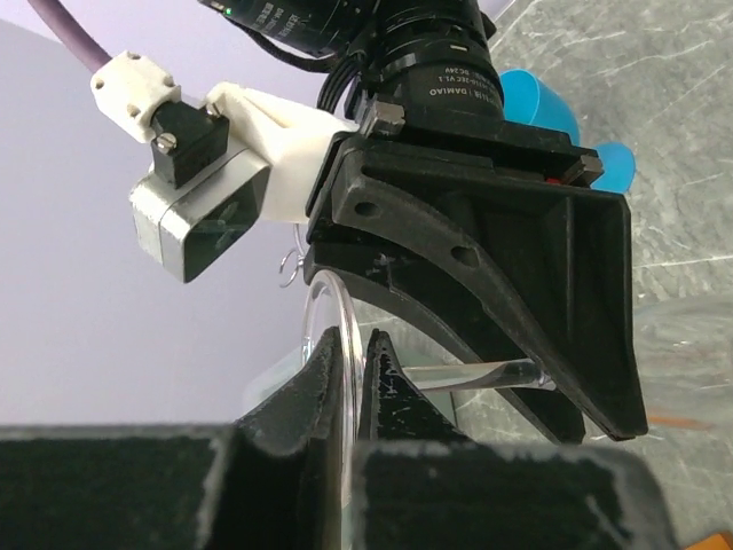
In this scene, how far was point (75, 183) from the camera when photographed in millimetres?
696

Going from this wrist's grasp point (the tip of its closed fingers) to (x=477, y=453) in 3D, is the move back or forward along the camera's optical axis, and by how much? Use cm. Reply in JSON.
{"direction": "back", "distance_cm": 11.7}

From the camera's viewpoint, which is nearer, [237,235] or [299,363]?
[237,235]

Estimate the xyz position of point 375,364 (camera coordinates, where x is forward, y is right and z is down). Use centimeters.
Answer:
(10.7, 0.2, 1.9)

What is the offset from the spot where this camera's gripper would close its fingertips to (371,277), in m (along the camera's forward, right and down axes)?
(0.036, 0.003, -0.017)

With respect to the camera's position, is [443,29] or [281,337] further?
[281,337]

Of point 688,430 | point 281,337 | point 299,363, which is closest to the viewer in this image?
point 688,430

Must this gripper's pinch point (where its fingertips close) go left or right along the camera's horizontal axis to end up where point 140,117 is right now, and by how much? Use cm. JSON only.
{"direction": "left", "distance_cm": 6.3}

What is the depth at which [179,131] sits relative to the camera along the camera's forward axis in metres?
0.15

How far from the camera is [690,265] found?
0.43 meters

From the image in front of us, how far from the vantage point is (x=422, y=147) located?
0.495 feet

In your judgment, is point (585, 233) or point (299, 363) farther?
point (299, 363)

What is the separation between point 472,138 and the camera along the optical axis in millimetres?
157

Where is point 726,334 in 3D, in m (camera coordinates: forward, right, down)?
(0.398, 0.300, 0.049)

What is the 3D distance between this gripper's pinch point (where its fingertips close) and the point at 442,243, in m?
0.04

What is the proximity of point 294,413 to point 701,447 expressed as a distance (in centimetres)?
44.2

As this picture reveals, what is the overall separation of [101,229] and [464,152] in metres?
0.66

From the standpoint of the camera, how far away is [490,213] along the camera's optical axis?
6.34 inches

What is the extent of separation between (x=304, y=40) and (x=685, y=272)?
1.329ft

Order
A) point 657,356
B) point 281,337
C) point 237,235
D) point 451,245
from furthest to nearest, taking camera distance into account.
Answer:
point 281,337 > point 657,356 > point 237,235 > point 451,245

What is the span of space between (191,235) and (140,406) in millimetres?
549

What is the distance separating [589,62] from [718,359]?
36.8 centimetres

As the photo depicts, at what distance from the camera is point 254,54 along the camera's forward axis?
821 millimetres

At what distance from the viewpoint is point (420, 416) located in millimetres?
81

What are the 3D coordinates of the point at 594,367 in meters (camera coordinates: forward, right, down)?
(0.155, 0.073, 0.029)

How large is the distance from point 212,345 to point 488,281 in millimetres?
621

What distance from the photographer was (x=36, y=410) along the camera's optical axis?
22.05 inches
